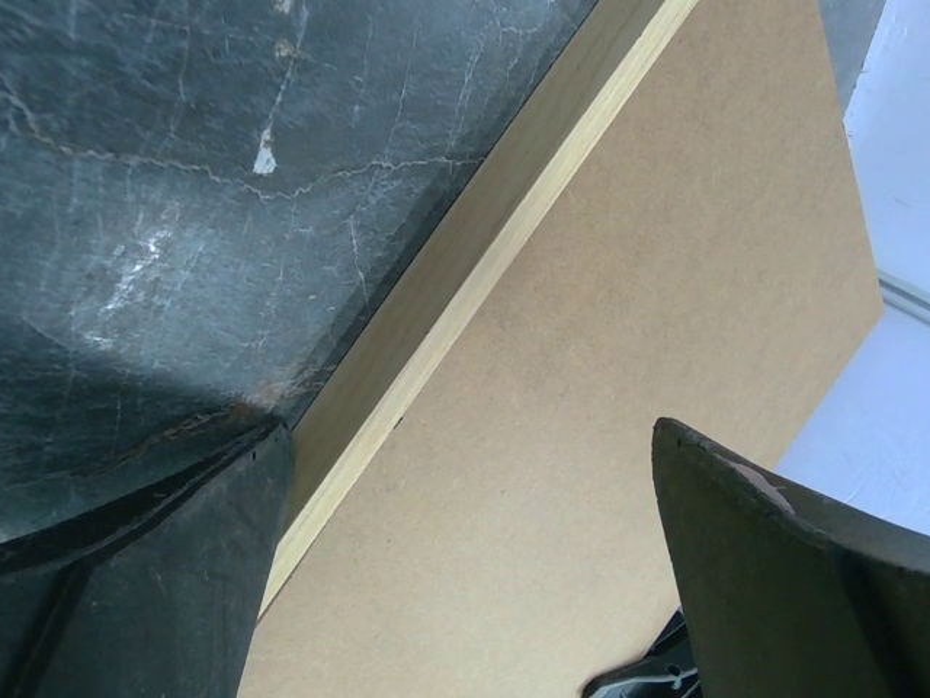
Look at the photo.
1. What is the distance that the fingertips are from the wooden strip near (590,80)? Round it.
9 cm
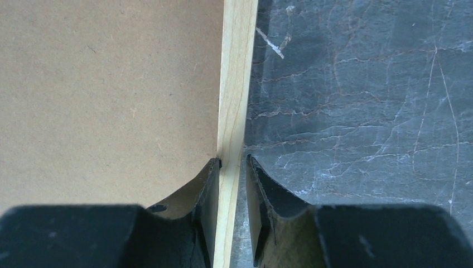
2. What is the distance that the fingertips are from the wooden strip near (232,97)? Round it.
4 cm
